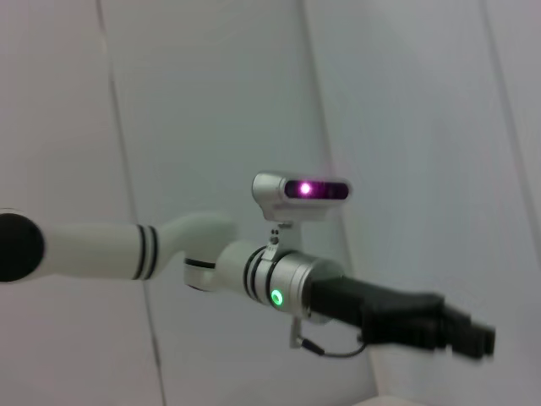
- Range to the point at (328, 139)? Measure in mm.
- Roughly 951 mm.
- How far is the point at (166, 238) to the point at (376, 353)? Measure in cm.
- Somewhere around 52.5 cm.
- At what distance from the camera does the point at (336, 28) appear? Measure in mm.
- Roughly 917 mm.
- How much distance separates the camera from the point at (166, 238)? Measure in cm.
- Estimated at 57.5 cm.
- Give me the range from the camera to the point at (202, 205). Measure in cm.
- Somewhere near 83.8 cm.
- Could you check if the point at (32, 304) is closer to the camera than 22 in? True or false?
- false
